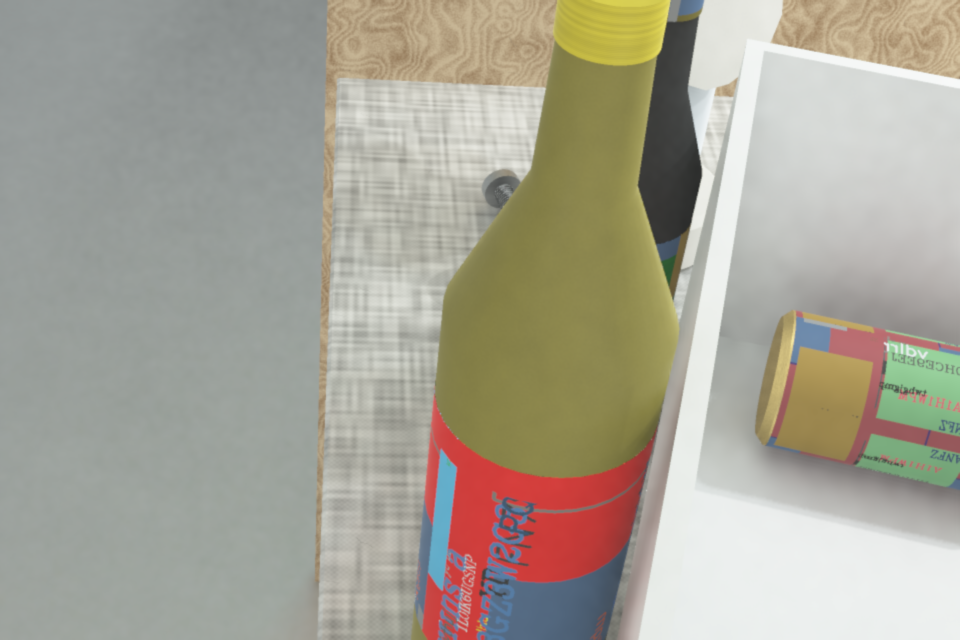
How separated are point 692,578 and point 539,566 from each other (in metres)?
0.16

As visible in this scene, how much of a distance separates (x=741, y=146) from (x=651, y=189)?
4.2 centimetres

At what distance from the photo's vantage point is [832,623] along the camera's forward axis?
0.58 meters

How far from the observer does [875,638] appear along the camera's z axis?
22.86 inches

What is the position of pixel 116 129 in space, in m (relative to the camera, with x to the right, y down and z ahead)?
(-0.583, -0.305, 2.197)

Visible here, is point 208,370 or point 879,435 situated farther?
point 208,370

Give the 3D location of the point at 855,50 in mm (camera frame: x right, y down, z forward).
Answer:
(312, -224, 1140)

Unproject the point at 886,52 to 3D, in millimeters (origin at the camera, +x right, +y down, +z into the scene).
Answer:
(339, -223, 1143)

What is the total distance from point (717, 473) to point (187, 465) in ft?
3.65

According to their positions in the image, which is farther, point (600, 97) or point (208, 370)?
point (208, 370)

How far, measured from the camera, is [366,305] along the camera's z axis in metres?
0.72

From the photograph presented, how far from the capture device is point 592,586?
0.48 m

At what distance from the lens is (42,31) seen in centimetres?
241.4

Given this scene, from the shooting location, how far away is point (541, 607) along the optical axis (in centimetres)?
47.3

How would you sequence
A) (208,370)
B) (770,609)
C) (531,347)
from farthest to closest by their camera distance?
(208,370) > (770,609) > (531,347)

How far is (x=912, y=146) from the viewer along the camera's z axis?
2.081 ft

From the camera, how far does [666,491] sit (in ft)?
1.32

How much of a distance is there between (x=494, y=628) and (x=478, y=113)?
46.8cm

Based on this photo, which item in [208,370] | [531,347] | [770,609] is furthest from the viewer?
[208,370]

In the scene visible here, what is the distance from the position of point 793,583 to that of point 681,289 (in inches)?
8.23

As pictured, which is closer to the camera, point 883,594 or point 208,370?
point 883,594

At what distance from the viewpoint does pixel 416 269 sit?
752 millimetres

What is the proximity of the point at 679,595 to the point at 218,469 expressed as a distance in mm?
1138
